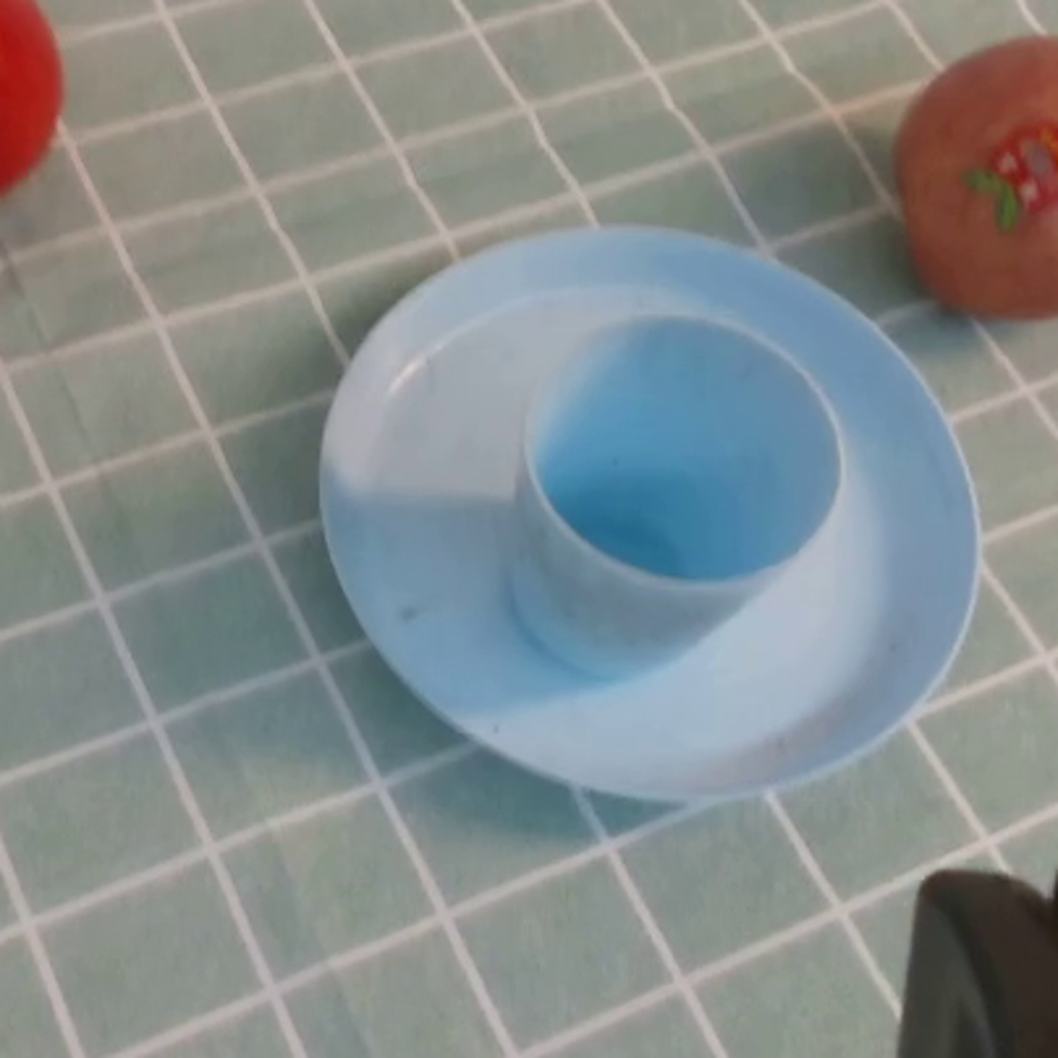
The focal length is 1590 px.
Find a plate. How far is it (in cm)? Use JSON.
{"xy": [422, 498], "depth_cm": 45.7}
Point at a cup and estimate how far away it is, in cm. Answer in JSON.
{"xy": [671, 517], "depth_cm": 44.7}
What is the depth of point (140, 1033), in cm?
39.8
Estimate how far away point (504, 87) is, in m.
0.547
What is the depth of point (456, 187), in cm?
52.7
